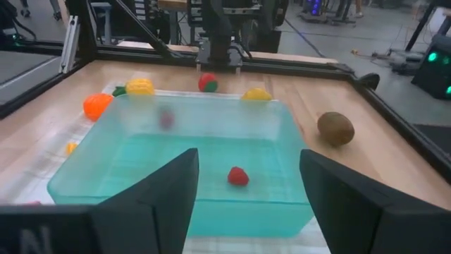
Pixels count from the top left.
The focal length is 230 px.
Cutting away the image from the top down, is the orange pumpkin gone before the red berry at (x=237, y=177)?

Yes.

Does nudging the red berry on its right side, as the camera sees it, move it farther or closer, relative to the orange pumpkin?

Closer.

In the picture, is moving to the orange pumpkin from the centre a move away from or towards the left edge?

Towards.

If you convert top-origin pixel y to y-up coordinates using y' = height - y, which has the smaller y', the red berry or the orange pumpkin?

The red berry.

